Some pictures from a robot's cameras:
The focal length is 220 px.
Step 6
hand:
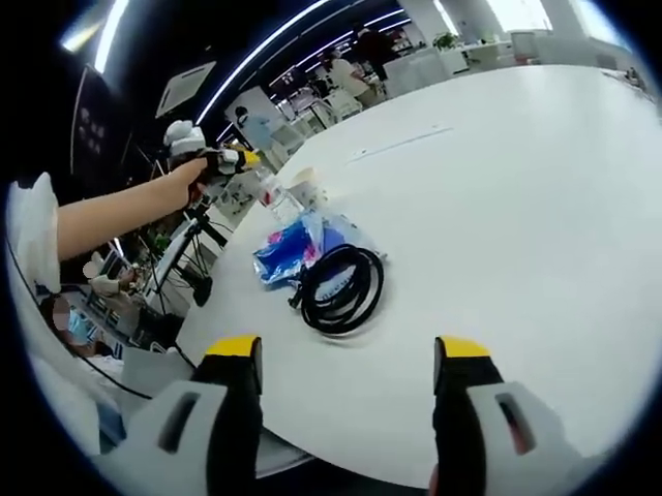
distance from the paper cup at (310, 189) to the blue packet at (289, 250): 0.124m
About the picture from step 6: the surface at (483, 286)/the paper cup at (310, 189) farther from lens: The paper cup at (310, 189)
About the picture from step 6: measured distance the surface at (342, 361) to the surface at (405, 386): 0.073m
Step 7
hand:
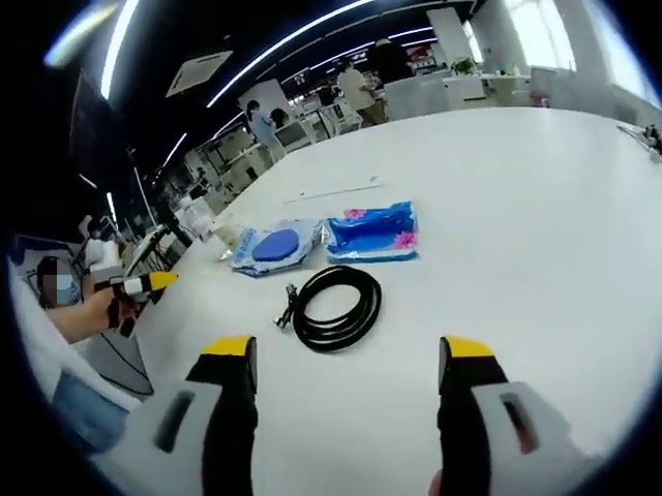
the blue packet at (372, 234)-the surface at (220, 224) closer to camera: The blue packet at (372, 234)
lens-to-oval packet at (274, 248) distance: 0.382m
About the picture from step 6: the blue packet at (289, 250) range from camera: 0.337m
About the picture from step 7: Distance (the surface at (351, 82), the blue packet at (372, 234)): 2.816m
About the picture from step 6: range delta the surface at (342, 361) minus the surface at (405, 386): 0.050m
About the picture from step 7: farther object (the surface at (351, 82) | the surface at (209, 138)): The surface at (209, 138)
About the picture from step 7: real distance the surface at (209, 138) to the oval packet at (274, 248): 5.682m
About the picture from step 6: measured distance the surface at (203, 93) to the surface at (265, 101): 1.869m
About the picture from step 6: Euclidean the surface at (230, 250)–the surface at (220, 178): 0.331m
